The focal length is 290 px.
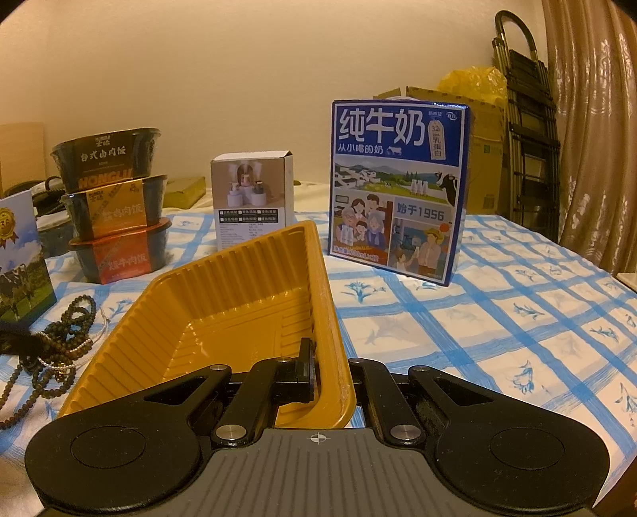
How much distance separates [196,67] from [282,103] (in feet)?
1.435

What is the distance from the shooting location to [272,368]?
93mm

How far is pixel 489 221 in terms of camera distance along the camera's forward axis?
2.745 feet

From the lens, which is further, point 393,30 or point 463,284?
point 393,30

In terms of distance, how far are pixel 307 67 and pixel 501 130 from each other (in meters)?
0.847

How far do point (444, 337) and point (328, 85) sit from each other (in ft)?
4.020

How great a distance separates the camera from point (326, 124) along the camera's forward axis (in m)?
1.206

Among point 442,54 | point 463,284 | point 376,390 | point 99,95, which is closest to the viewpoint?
point 376,390

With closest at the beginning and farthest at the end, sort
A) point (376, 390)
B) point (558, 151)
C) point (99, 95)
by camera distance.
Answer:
point (376, 390), point (99, 95), point (558, 151)

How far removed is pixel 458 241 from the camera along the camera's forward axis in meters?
0.421

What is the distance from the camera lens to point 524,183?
124.5 centimetres

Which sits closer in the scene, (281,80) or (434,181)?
(434,181)

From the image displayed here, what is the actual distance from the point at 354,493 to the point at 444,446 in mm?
20

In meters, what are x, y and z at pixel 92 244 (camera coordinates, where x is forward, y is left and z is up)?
(0.387, 0.374, 0.051)

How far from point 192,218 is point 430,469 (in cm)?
88.3

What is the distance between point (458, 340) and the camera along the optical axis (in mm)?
314

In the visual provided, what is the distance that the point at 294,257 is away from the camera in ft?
1.076

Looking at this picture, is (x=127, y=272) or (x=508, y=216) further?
(x=508, y=216)

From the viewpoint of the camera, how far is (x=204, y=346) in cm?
27.9

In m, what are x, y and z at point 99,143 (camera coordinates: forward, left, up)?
(0.343, 0.346, 0.209)

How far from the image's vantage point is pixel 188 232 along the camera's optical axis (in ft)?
2.270

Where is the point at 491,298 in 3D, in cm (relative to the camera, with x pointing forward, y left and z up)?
(40.2, -26.8, -3.6)

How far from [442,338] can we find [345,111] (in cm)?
37.4
